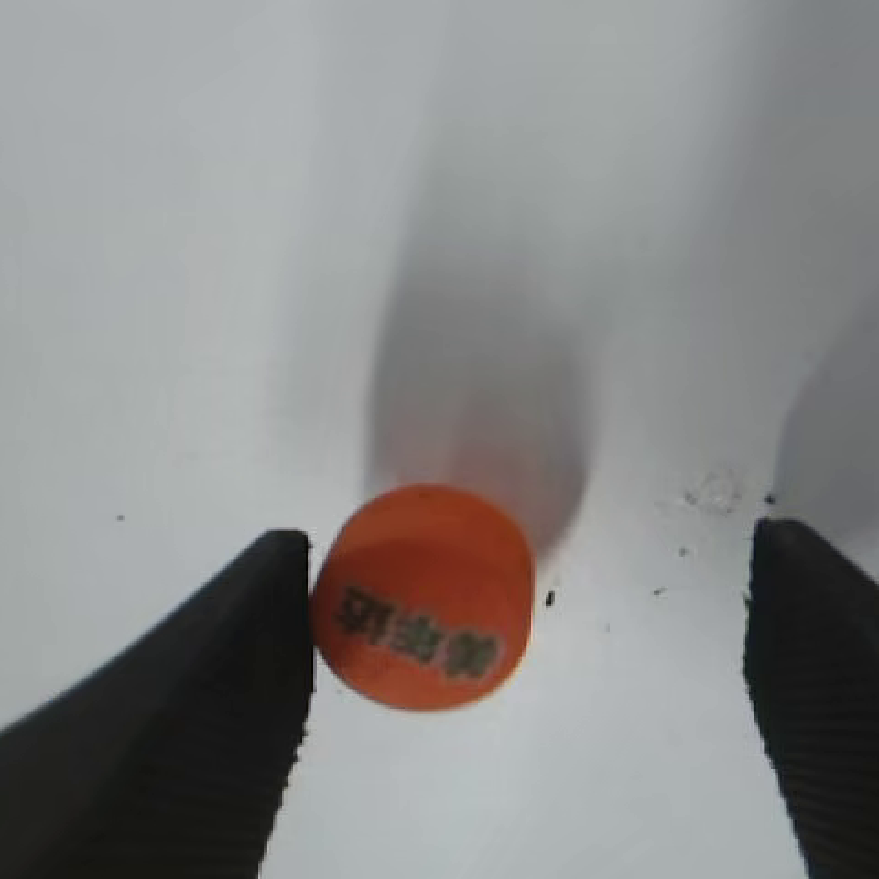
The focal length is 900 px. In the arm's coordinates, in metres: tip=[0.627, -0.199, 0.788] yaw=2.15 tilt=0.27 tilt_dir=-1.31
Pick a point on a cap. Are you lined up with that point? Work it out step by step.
Cap: at (423, 592)
Spot straight below the gripper: (531, 596)
Offset right in the picture: about -0.007 m
Offset up in the picture: about 0.011 m
Picture right, in the arm's axes = (cos(yaw), sin(yaw)) = (cos(2.15), sin(2.15)) = (-0.547, 0.837)
Picture up, in the arm's axes = (-sin(yaw), cos(yaw)) = (-0.837, -0.547)
Move = offset right * picture right + offset up * picture up = -0.007 * (-0.547, 0.837) + 0.011 * (-0.837, -0.547) = (-0.005, -0.012) m
New position = tip + move = (0.627, -0.199) + (-0.005, -0.012) = (0.622, -0.211) m
Length of the move = sqrt((-0.005)^2 + (-0.012)^2) = 0.013 m
Lined up (within 0.02 m)? 0.013 < 0.02, so yes
